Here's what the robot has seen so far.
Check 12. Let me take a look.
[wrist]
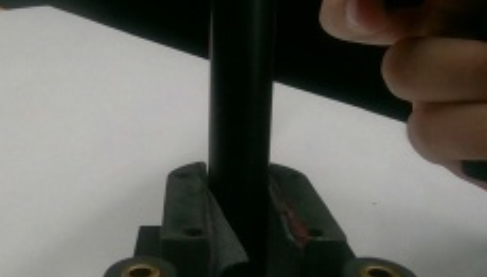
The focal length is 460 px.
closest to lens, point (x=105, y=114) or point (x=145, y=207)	Point (x=145, y=207)
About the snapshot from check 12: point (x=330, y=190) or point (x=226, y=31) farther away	Point (x=330, y=190)
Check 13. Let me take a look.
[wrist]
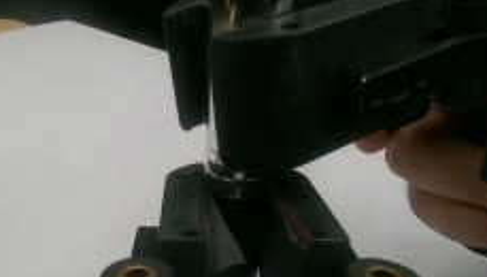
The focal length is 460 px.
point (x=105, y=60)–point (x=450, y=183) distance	38.1 cm
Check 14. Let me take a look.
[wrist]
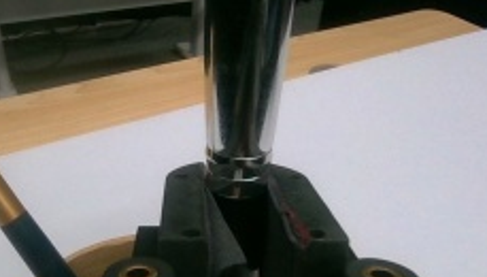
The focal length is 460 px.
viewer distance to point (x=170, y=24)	220.8 cm
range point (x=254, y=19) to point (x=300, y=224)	3.6 cm
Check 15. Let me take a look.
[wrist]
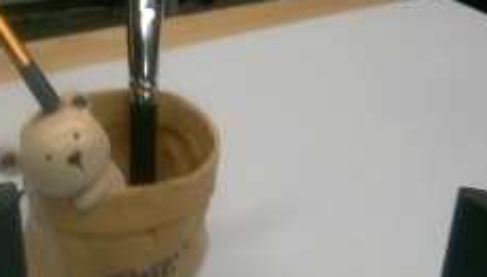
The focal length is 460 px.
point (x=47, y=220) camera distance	15.5 cm
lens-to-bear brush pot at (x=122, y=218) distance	15.4 cm
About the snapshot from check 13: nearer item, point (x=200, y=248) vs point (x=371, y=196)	Point (x=200, y=248)
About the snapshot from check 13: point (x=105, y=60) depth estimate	46.1 cm
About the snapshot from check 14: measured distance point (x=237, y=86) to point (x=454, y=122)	31.1 cm
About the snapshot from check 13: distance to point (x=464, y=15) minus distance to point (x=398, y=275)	3.2 cm
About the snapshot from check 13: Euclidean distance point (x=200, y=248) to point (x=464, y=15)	7.4 cm
